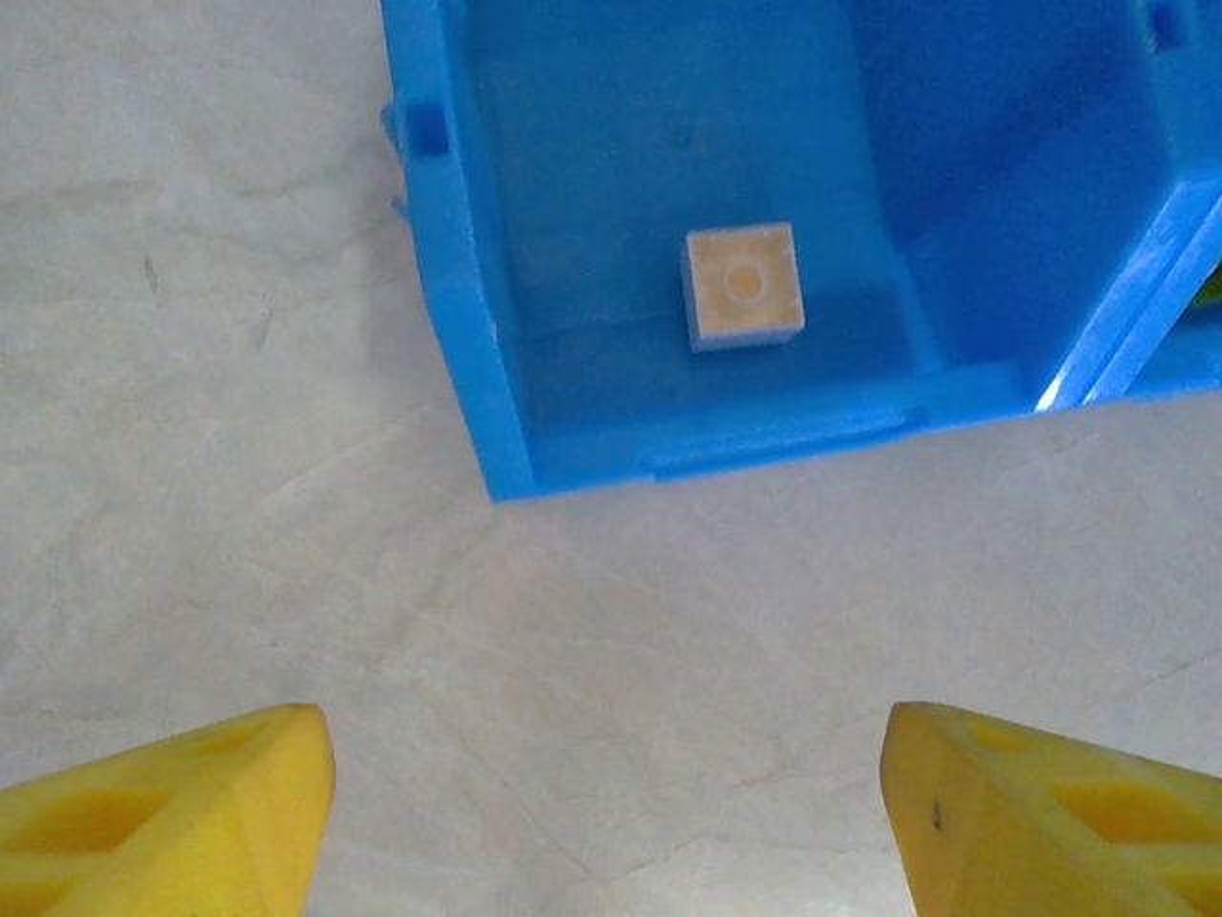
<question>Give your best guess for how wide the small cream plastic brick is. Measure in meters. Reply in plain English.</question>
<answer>0.034 meters</answer>
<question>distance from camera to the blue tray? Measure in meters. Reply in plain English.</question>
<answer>The blue tray sits about 0.189 meters away.</answer>
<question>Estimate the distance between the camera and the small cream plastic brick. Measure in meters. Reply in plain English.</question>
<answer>0.224 meters.</answer>
